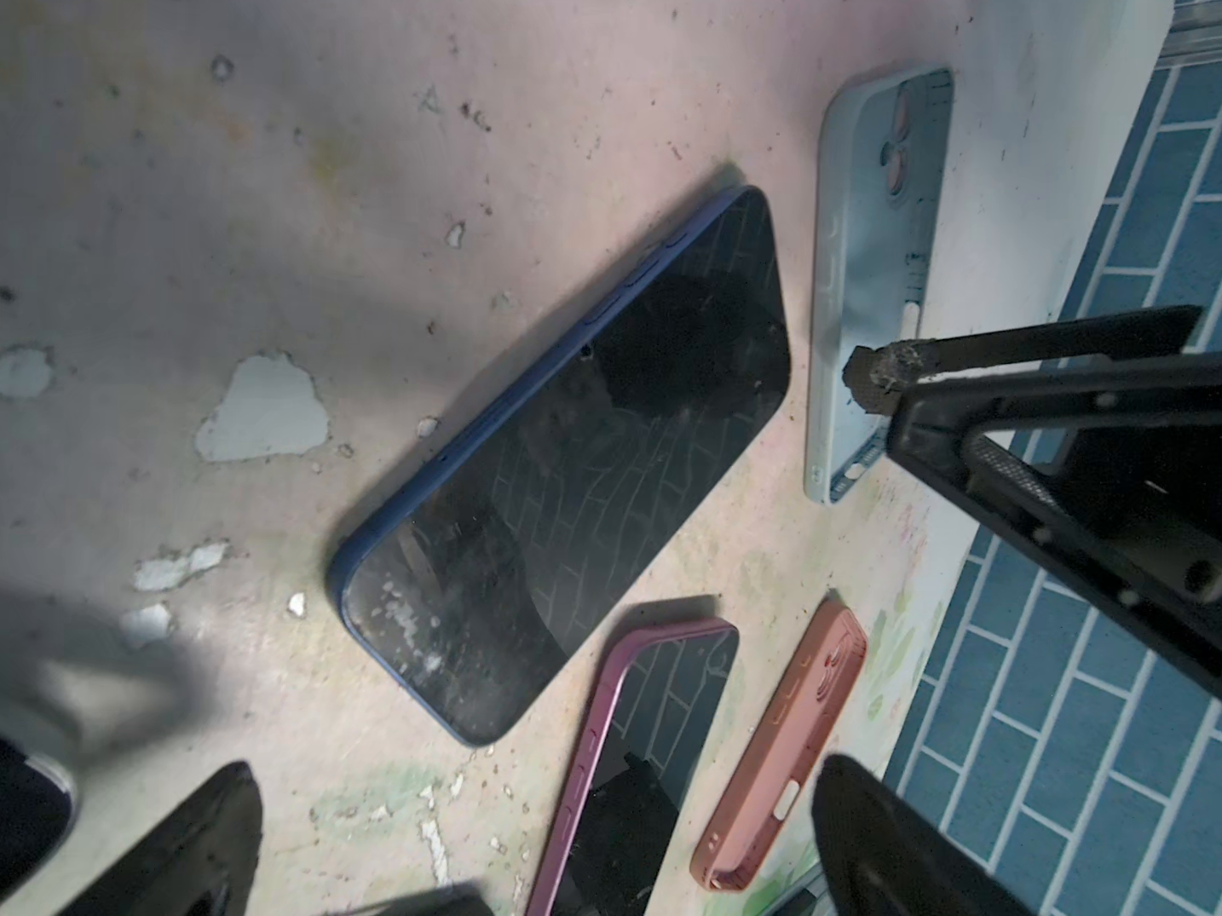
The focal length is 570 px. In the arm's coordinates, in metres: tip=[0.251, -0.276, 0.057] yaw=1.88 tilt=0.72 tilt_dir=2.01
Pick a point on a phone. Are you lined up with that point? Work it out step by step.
Phone: pixel (489, 566)
Spot straight below the gripper: (407, 656)
Offset right in the image ~ 0.021 m
Offset up in the image ~ 0.011 m
Image right, in the arm's axes = (cos(yaw), sin(yaw)) = (cos(1.88), sin(1.88)) = (-0.304, 0.953)
Image up, in the arm's axes = (-sin(yaw), cos(yaw)) = (-0.953, -0.304)
Move = offset right * image right + offset up * image up = 0.021 * (-0.304, 0.953) + 0.011 * (-0.953, -0.304) = (-0.017, 0.017) m
Goal = tip + move = (0.251, -0.276) + (-0.017, 0.017) = (0.234, -0.259) m
Distance to move = sqrt((-0.017)**2 + 0.017**2) = 0.024 m
Lined up (within 0.02 m)? 0.024 >= 0.02, so no
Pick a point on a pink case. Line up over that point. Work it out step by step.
Pink case: pixel (683, 630)
Spot straight below the gripper: (407, 656)
Offset right in the image ~ 0.098 m
Offset up in the image ~ -0.041 m, after correcting for the viewing angle (in raw pixels, the point is above the landing spot)
Image right, in the arm's axes = (cos(yaw), sin(yaw)) = (cos(1.88), sin(1.88)) = (-0.304, 0.953)
Image up, in the arm's axes = (-sin(yaw), cos(yaw)) = (-0.953, -0.304)
Move = offset right * image right + offset up * image up = 0.098 * (-0.304, 0.953) + (-0.041) * (-0.953, -0.304) = (0.009, 0.106) m
Goal = tip + move = (0.251, -0.276) + (0.009, 0.106) = (0.260, -0.170) m
Distance to move = sqrt(0.009**2 + 0.106**2) = 0.106 m
Already lined up (within 0.02 m)? 0.106 >= 0.02, so no
